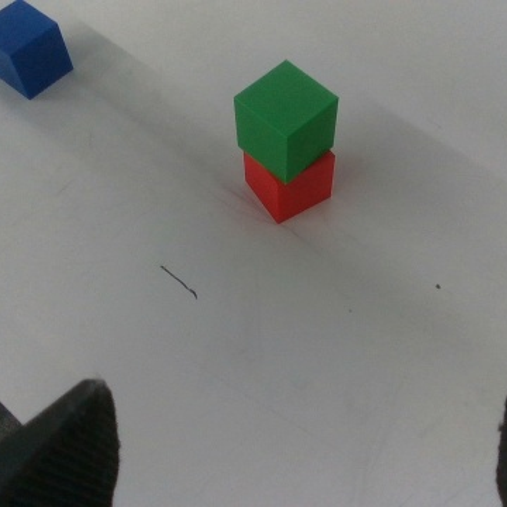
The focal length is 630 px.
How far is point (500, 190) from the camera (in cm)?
50.0
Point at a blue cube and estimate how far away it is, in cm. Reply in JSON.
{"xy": [17, 35], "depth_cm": 51.1}
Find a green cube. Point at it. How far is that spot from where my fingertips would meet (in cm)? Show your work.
Where the fingertips would meet: at (306, 428), depth ~ 11.9 cm
Green cube: at (286, 107), depth ~ 40.8 cm
Forward = object depth - fingertip depth = 40.8 - 11.9 = 28.9 cm
Right of the fingertips ~ 0.5 cm
Down from the fingertips ~ -12.8 cm
Straight-line distance = sqrt(forward**2 + right**2 + down**2) = sqrt(28.9**2 + 0.5**2 + (-12.8)**2) = 31.6 cm
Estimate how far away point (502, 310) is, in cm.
44.6
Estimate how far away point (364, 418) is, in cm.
40.5
